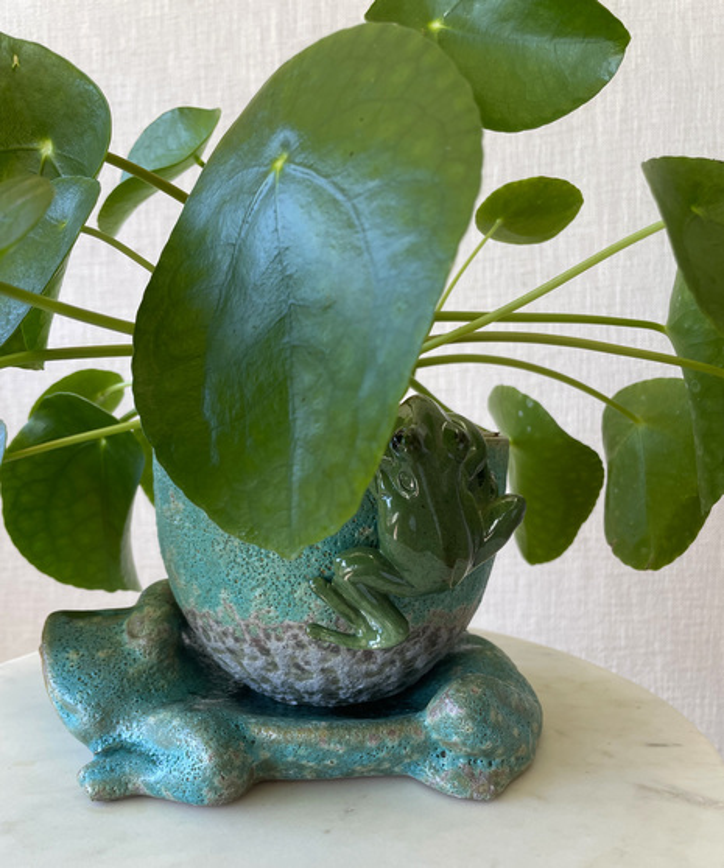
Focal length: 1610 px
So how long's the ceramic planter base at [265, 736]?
Roughly 0.17 meters.
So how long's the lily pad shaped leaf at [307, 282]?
Roughly 0.15 meters.
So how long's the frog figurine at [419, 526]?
Roughly 0.08 meters.
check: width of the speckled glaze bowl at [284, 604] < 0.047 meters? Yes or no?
No.
